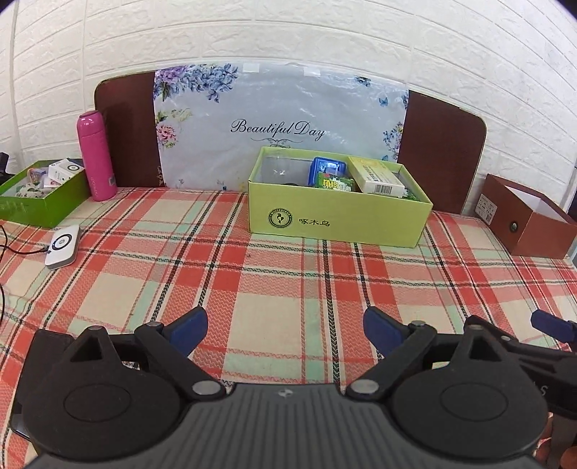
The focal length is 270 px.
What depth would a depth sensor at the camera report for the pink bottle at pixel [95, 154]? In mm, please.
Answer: 424 millimeters
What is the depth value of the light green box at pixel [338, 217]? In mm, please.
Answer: 384 millimeters
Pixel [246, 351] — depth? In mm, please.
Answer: 257 millimeters
